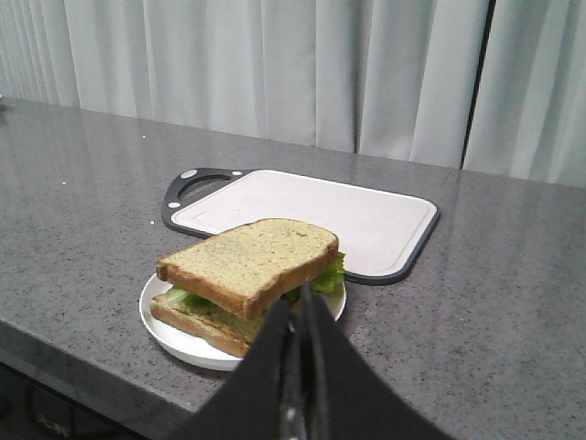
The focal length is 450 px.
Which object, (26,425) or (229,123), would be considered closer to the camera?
(26,425)

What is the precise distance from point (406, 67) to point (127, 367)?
656mm

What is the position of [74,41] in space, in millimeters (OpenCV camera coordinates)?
(-529, -411, 1115)

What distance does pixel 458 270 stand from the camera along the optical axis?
19.17 inches

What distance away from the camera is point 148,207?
2.059 feet

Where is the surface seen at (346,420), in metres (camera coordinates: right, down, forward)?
(0.008, 0.030, 0.065)

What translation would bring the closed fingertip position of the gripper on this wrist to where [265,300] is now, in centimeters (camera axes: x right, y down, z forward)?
(-2.2, 3.5, 21.5)

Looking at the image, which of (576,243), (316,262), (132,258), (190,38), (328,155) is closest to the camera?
(316,262)

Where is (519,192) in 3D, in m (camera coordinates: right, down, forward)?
(0.351, -0.025, 0.696)

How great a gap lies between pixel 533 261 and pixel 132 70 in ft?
3.058

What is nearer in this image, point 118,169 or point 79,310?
point 79,310

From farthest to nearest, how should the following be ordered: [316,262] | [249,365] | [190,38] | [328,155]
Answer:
[190,38] → [328,155] → [316,262] → [249,365]

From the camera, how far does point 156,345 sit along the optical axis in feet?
1.231

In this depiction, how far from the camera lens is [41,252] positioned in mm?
512

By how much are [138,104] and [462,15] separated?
748 mm

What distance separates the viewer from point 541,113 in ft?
2.330

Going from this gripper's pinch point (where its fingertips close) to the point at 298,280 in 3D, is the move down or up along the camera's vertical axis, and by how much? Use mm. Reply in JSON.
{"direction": "down", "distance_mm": 26}

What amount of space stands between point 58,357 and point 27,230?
24.3 centimetres

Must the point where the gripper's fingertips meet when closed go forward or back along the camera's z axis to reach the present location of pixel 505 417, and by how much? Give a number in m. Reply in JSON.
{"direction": "forward", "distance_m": 0.196}

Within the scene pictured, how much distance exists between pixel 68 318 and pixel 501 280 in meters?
0.422

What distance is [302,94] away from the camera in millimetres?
882

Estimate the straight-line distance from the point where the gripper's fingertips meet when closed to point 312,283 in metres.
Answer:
0.271

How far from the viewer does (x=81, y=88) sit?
1167 millimetres

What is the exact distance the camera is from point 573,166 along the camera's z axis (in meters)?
0.718

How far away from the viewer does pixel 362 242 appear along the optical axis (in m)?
0.528

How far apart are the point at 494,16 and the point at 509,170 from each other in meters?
0.246

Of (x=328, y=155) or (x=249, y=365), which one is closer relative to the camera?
(x=249, y=365)
